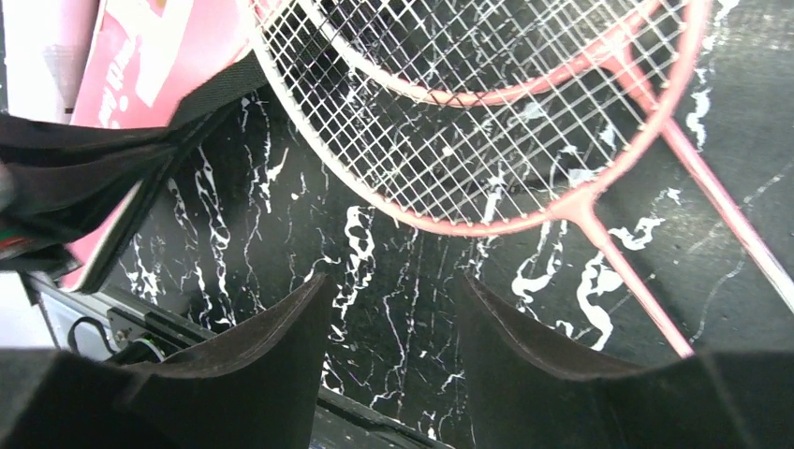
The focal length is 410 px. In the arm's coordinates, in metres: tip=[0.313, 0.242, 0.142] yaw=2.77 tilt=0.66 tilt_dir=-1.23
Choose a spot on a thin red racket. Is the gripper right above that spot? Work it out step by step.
Thin red racket: pixel (462, 178)
Going straight down, the gripper lands at: (486, 194)
Offset right in the image: about -0.016 m
Offset up in the image: about 0.009 m
Image right, in the arm's axes = (cos(yaw), sin(yaw)) = (cos(2.77), sin(2.77)) = (-0.932, 0.363)
Image up, in the arm's axes = (-sin(yaw), cos(yaw)) = (-0.363, -0.932)
Move = offset right * image right + offset up * image up = -0.016 * (-0.932, 0.363) + 0.009 * (-0.363, -0.932) = (0.012, -0.014) m
Target = tip + move = (0.313, 0.242) + (0.012, -0.014) = (0.325, 0.228) m
Length of the move = sqrt(0.012^2 + (-0.014)^2) = 0.018 m
Lined up (within 0.02 m)? 0.018 < 0.02, so yes
